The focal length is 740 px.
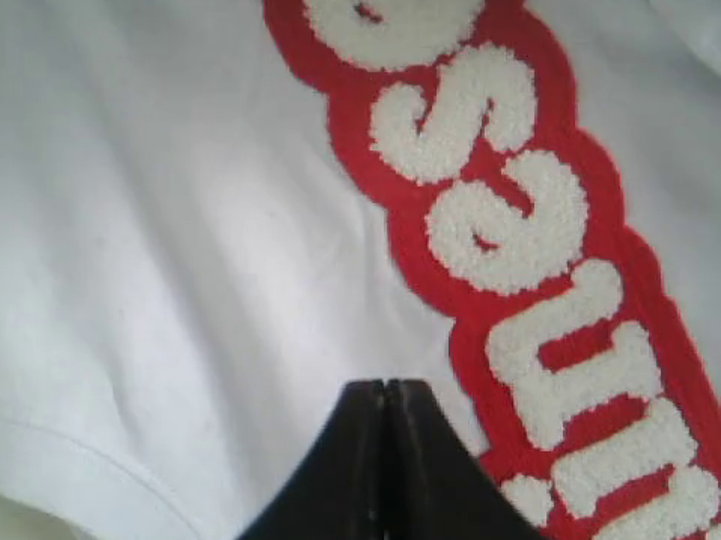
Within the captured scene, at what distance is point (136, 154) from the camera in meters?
0.21

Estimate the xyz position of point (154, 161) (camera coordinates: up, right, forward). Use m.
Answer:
(0.031, -0.059, 0.213)

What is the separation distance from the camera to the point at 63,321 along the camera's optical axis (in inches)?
8.85

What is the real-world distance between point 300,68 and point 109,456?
0.438 feet

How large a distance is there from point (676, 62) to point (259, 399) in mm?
162

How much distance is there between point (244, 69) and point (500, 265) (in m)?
0.10

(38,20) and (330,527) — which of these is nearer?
(330,527)

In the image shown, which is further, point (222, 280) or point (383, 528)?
point (222, 280)

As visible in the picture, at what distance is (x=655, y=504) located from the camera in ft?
0.81

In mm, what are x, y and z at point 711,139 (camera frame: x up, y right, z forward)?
(40, 106, 221)

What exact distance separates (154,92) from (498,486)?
0.16 metres

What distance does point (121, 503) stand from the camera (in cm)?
24.0

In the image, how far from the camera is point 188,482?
0.24 m

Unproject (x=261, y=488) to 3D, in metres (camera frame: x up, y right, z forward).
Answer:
(-0.069, -0.031, 0.239)

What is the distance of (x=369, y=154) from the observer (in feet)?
0.72

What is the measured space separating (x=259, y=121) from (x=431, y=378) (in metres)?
0.10

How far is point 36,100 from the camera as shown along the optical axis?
208 mm

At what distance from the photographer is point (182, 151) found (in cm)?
21.3

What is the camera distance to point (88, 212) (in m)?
0.22

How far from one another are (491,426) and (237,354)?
84mm

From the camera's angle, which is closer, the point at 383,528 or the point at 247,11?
the point at 383,528
